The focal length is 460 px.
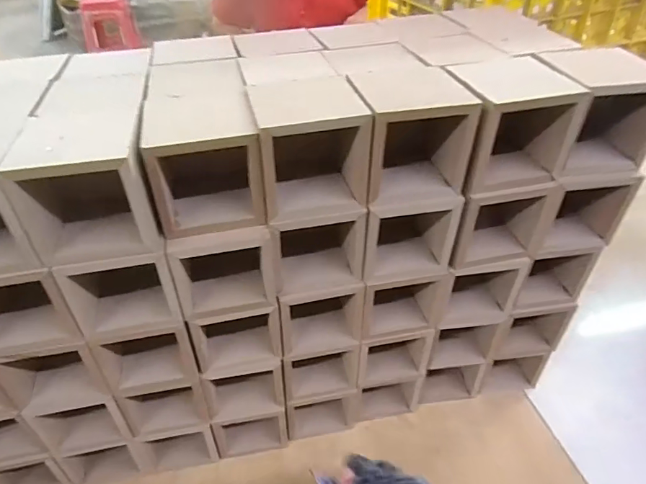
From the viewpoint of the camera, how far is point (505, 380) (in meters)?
0.463

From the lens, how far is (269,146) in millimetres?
241

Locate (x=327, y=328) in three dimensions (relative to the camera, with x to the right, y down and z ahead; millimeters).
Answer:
(3, 68, 358)

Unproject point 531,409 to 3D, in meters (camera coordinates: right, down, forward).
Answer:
(0.197, 0.159, 0.446)

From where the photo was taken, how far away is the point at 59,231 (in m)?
0.248

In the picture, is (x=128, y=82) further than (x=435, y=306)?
No

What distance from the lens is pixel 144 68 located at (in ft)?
1.016

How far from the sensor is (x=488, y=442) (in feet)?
1.398

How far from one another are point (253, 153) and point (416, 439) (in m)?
0.319

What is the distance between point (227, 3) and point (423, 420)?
3.855 ft

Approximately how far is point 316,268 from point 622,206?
8.52 inches

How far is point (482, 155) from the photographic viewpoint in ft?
0.917

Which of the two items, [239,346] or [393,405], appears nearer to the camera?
[239,346]

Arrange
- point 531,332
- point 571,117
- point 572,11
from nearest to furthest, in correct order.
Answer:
point 571,117 < point 531,332 < point 572,11

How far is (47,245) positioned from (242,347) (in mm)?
167

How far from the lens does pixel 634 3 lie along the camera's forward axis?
621mm

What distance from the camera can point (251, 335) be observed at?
0.367m

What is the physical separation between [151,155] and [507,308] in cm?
28.9

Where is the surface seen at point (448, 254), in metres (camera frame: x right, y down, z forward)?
(0.085, 0.009, 0.317)

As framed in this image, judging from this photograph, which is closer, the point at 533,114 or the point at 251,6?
the point at 533,114

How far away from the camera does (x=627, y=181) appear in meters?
0.322

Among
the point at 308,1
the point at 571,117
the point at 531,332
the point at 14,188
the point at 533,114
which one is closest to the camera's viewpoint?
the point at 14,188

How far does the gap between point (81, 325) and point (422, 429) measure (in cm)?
31.5
